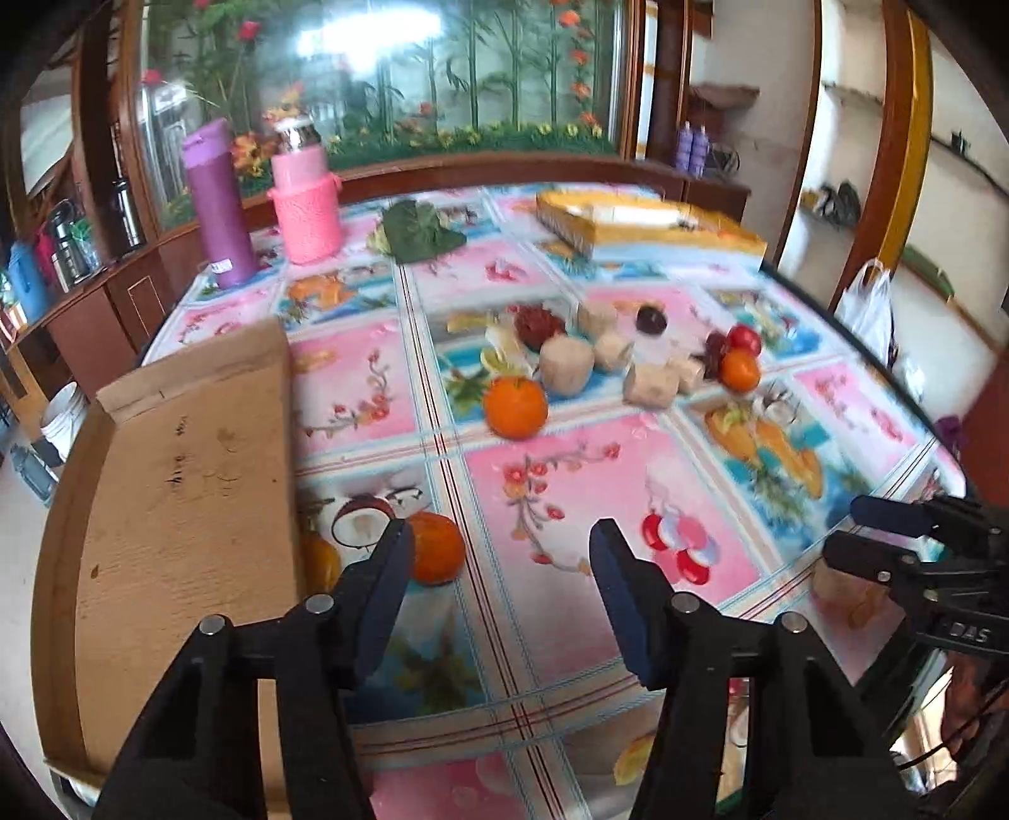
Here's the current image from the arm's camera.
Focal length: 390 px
Prompt: If the pink bottle at column 303, row 192 should be pushed toward the orange at column 513, row 400, do the fingers go on its left or right side in the camera image?
(A) right
(B) left
Response: (B)

Prompt: If a scanner moves across this frame right to left, which of the purple flask at column 233, row 254 or the orange at column 513, row 400 gets scanned earlier?
(A) the purple flask
(B) the orange
Response: (B)

Prompt: Which side, right or left, should the arm veer to deliberately nudge the cardboard tray at column 173, row 425?
(A) left
(B) right
Response: (A)

